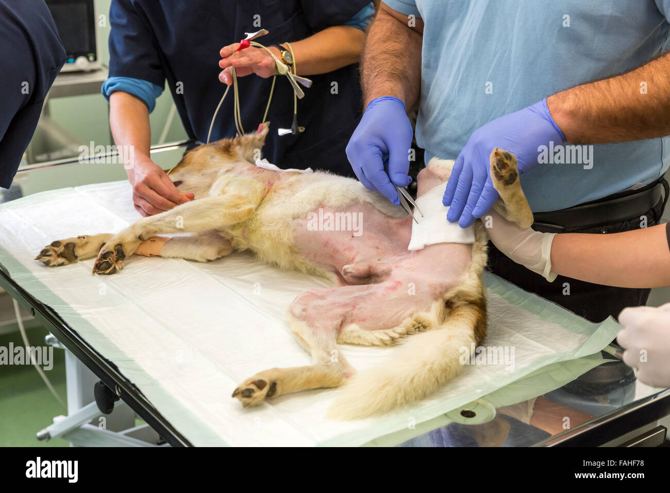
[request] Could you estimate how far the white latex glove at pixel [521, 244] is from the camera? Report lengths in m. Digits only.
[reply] 1.31
